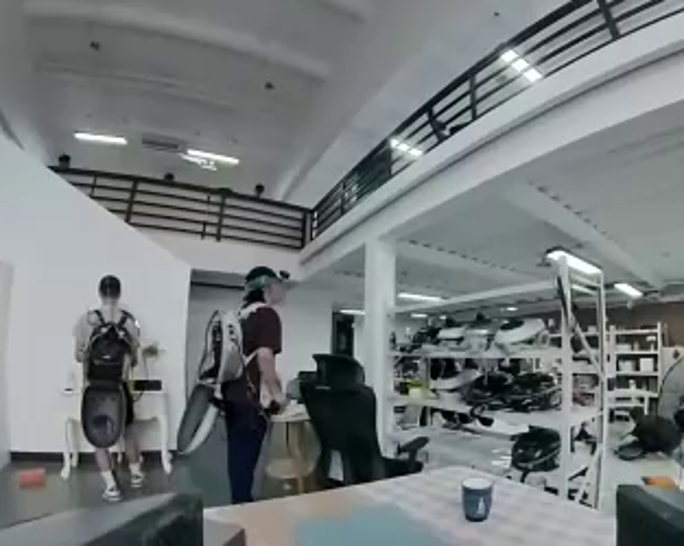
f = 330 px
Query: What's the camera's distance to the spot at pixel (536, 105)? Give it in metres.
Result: 1.750 metres.
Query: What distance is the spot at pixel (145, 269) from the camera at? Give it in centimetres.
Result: 334.8 centimetres.
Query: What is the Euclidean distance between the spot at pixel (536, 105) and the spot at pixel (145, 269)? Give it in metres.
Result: 3.698 metres.
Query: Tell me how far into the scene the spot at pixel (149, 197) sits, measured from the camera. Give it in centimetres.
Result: 502.2 centimetres.
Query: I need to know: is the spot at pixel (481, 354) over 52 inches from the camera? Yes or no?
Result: Yes.
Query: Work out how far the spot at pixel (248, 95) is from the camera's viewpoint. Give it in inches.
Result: 254.7 inches.
